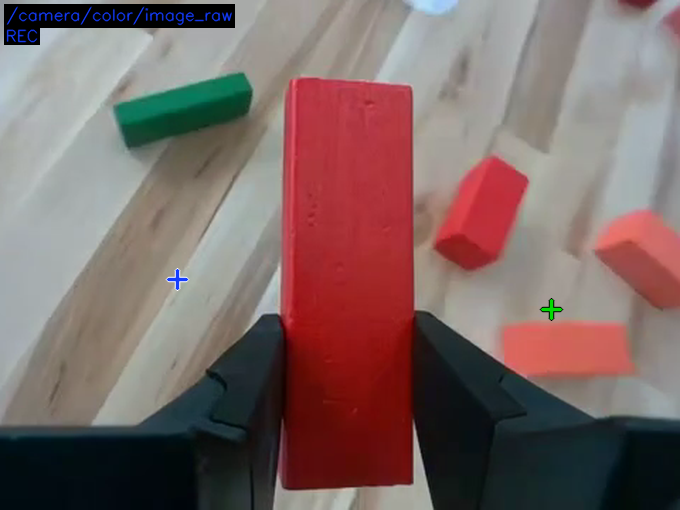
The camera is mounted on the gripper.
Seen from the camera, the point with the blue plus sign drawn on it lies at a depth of 233 mm.
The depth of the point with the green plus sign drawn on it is 297 mm.
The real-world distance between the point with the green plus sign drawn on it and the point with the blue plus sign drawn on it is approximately 226 mm.
